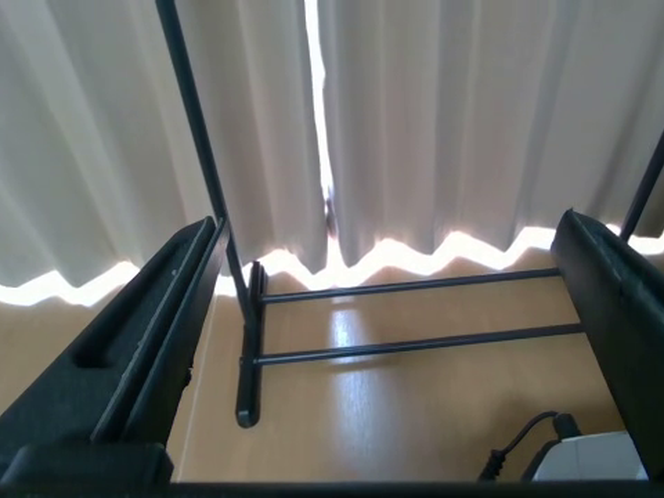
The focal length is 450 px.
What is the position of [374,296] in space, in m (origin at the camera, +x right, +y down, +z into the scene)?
(0.098, 0.109, 1.034)

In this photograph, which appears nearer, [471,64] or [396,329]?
[471,64]

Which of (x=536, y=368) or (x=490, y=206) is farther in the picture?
(x=490, y=206)

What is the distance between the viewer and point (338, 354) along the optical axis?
36.23 inches

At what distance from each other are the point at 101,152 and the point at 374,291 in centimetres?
62.2

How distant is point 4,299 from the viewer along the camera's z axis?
1120mm

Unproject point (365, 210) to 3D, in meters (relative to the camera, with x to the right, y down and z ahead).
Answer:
(0.076, -0.085, 1.004)

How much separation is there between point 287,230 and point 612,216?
0.772m

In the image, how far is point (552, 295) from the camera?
3.243 feet

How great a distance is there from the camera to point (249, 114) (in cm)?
86.9

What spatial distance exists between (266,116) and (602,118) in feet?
2.176

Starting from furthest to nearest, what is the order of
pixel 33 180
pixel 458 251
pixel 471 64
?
pixel 458 251
pixel 33 180
pixel 471 64

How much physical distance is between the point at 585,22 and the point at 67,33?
0.849 metres

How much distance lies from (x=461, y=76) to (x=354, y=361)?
23.05 inches

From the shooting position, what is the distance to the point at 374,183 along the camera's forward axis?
96.5 cm

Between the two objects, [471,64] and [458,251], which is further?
[458,251]

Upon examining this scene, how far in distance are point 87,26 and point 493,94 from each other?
696 mm

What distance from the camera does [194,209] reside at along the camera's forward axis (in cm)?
99.1

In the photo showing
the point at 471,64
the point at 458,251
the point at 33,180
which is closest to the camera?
the point at 471,64

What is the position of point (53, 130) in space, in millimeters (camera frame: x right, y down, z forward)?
(-521, -222, 872)

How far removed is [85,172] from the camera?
93.0 centimetres

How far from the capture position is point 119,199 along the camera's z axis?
3.108 feet

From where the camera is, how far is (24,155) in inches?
34.74
